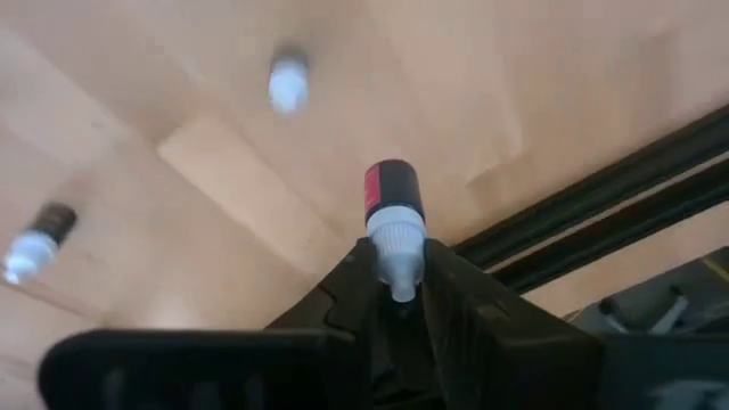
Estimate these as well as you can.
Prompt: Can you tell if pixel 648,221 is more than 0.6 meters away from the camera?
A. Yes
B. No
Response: B. No

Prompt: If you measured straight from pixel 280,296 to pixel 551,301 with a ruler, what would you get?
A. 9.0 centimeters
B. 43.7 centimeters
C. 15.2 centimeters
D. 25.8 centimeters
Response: D. 25.8 centimeters

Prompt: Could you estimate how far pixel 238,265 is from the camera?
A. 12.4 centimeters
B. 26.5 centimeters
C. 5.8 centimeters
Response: B. 26.5 centimeters

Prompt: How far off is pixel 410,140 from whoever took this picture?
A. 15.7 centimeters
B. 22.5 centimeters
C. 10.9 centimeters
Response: B. 22.5 centimeters

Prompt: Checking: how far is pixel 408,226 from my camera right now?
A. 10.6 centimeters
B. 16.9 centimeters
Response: A. 10.6 centimeters

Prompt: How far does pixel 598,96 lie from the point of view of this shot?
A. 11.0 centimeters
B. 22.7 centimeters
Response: B. 22.7 centimeters

